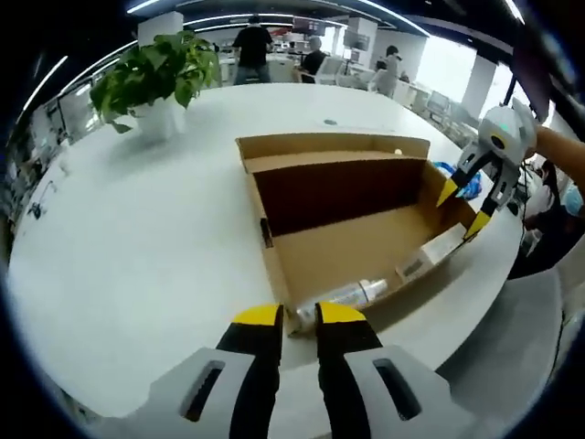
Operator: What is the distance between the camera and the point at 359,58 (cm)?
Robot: 282.2
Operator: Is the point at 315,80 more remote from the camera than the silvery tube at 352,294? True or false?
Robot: True
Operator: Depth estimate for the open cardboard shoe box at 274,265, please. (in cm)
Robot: 13.3
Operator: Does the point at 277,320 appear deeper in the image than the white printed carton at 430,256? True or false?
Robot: False
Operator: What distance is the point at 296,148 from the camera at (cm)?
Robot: 34.8
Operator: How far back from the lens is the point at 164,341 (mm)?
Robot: 140
